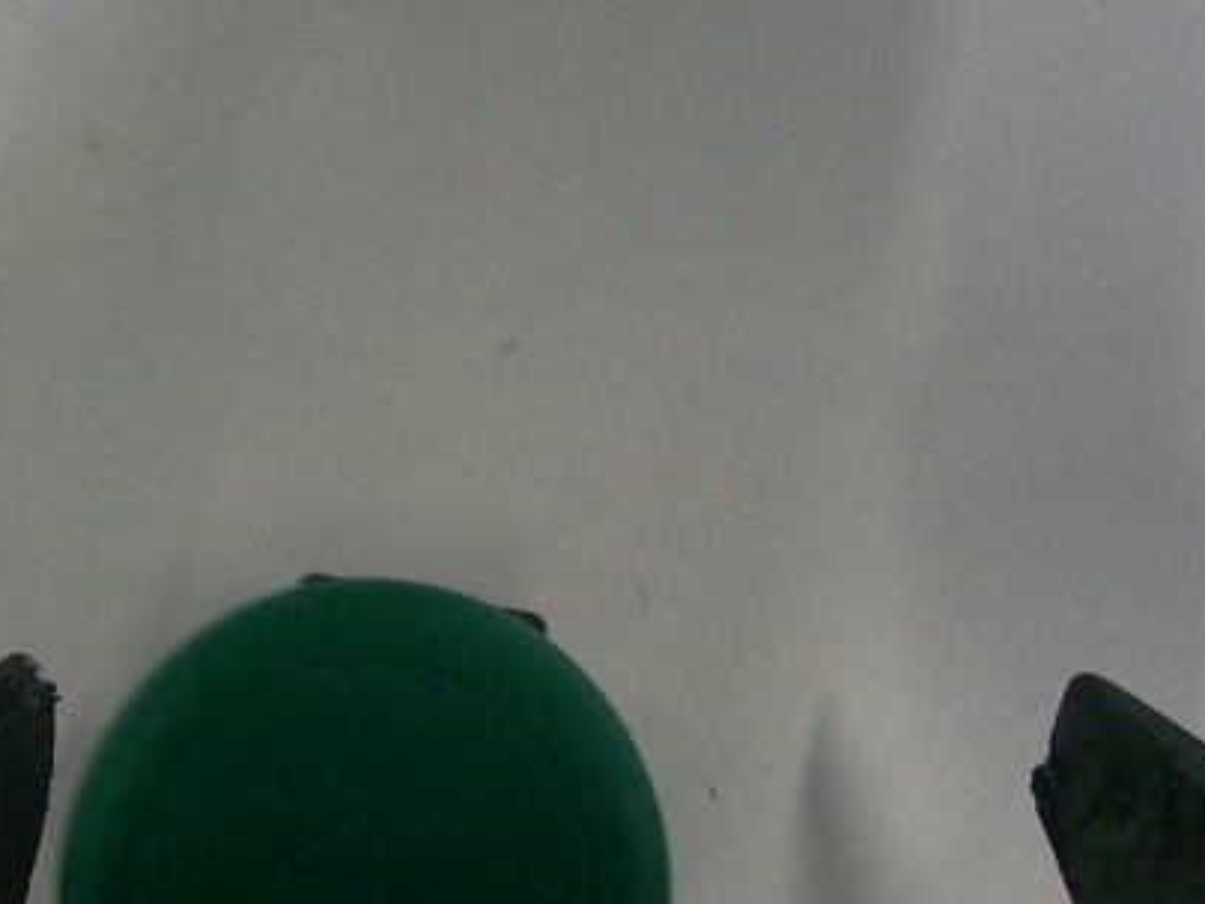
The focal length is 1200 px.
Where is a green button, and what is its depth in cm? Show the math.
Position in the image: (365, 860)
Opposite edges: (67, 851), (663, 851)
Size in the image = 663 - 67 = 596 px
True size ≈ 3.9 cm
Depth = focal length · true size / size in the image = 1200 · 3.9 / 596 = 7.9 cm
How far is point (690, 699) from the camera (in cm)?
15.0
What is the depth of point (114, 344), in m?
0.156
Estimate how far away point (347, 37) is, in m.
0.166
